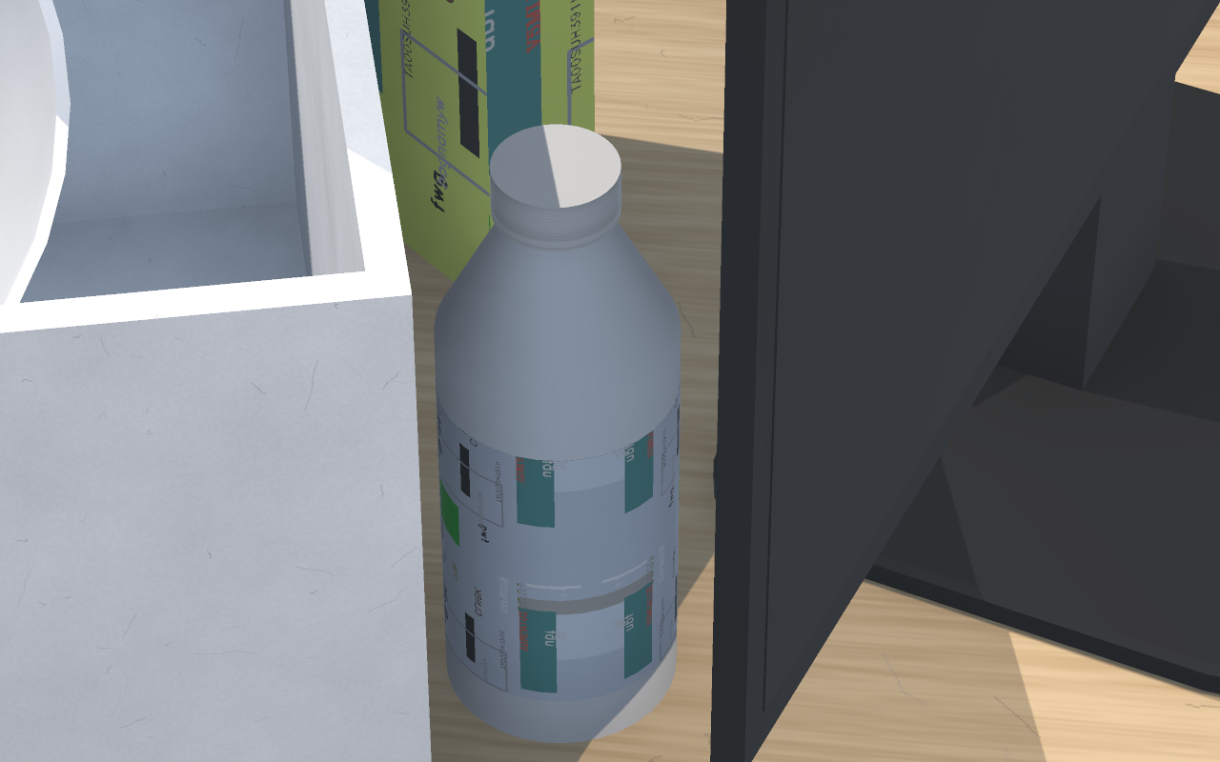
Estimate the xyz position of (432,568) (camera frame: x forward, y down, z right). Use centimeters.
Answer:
(113.0, 4.8, -4.6)

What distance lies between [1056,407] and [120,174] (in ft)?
0.883

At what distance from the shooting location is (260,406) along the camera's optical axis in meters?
0.890

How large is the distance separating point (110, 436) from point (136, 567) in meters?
0.038

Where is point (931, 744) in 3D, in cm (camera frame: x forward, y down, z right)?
(108.5, 9.0, 8.0)

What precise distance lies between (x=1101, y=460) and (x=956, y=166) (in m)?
0.217

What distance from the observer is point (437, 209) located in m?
1.201

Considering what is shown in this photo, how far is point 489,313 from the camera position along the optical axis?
1.009m

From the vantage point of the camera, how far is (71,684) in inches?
36.87

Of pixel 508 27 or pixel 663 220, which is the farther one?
pixel 663 220

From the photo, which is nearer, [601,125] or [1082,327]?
[1082,327]

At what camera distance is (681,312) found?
120.4 centimetres

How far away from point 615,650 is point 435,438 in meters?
0.121

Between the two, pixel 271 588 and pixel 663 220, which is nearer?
pixel 271 588

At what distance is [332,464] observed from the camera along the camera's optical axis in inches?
35.59

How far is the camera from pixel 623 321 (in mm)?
1010

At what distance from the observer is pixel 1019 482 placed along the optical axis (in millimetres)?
1139
